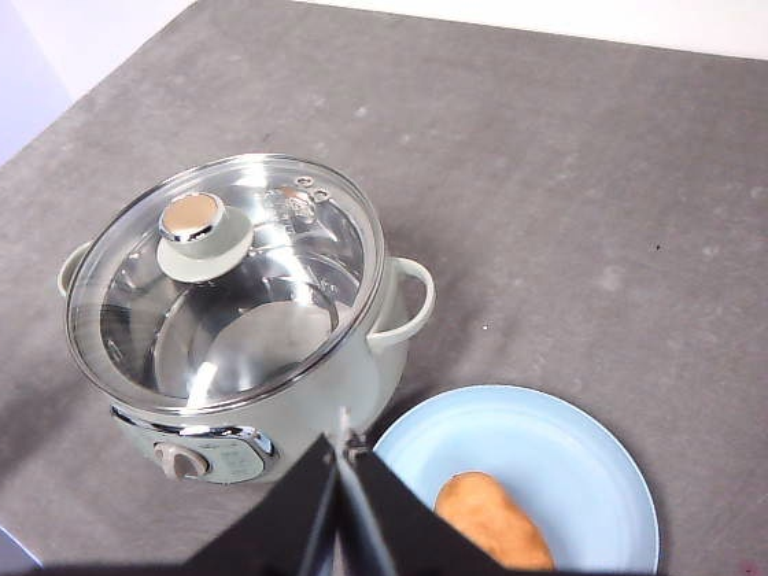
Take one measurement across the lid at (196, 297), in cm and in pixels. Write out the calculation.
Physical size ≈ 23.8 cm
Endpoints: (76, 358), (372, 210)
Size in pixels = √((372 - 76)² + (358 - 210)²) = 331 px
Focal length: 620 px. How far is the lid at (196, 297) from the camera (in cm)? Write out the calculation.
Depth = focal length · physical size / size in pixels = 620 · 23.8 / 331 = 44.6 cm
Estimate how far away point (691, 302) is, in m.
0.51
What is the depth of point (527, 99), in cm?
69.4
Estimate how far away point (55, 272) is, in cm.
69.8
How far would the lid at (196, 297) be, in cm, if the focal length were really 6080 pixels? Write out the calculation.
Depth = focal length · physical size / size in pixels = 6080 · 23.8 / 331 = 437.2 cm
